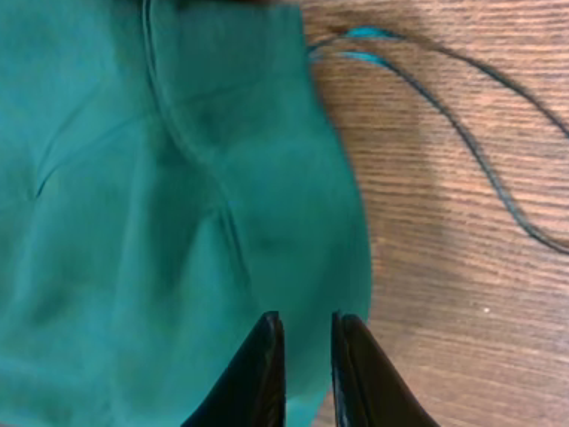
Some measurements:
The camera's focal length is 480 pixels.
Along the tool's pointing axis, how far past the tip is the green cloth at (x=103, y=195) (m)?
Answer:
0.10 m
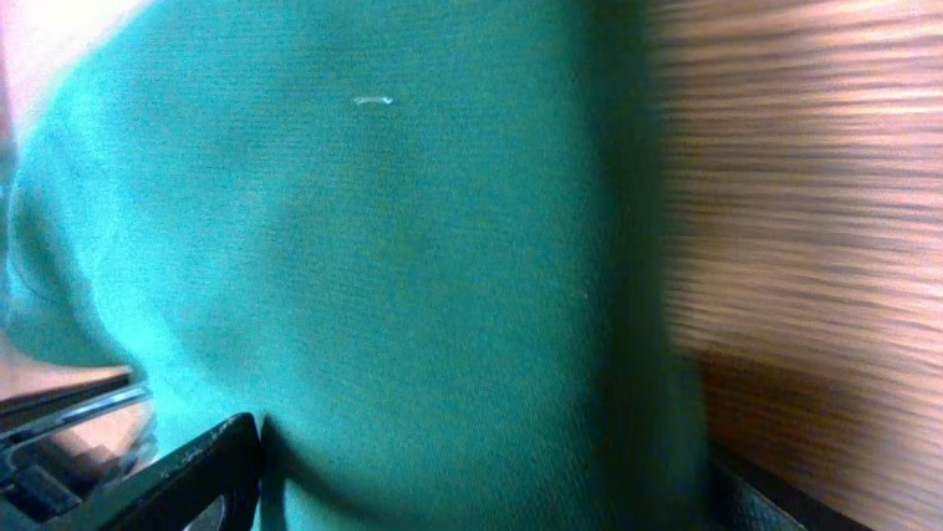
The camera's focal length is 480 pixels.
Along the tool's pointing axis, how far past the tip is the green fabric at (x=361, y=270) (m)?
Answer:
0.03 m
